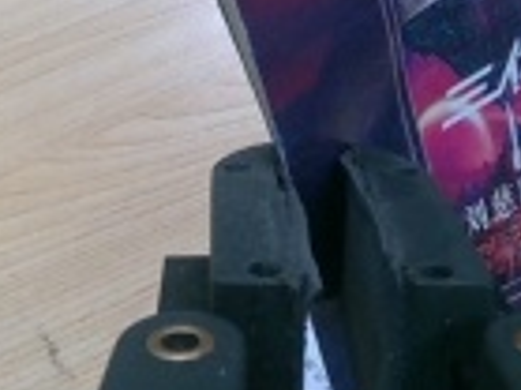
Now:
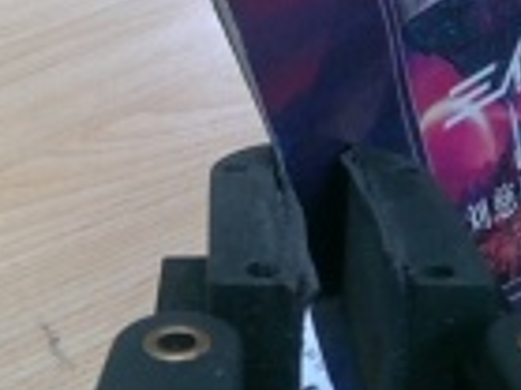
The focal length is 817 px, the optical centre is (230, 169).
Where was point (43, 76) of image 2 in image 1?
[41, 82]
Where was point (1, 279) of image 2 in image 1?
[1, 288]
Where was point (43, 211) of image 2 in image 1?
[41, 219]
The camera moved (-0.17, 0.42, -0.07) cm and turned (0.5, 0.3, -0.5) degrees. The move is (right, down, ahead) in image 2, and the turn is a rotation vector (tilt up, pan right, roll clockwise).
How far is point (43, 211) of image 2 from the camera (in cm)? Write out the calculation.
Same point in image 1: (41, 219)
Lens distortion: small
Corrected for the turn = (41, 219) rotated by (-0.5, -0.3, 0.5) degrees = (36, 225)
Shift in y = 225 - 211 = 14 px
Pixels from centre = 225 - 169 = 56 px
Depth = (focal length * move down - pixels from centre * move ahead) / shift = (817 * 0.42 - 56 * (-0.07)) / 14 = (343.14 - (-3.92)) / 14 = 347.06 / 14 = 24.8 cm
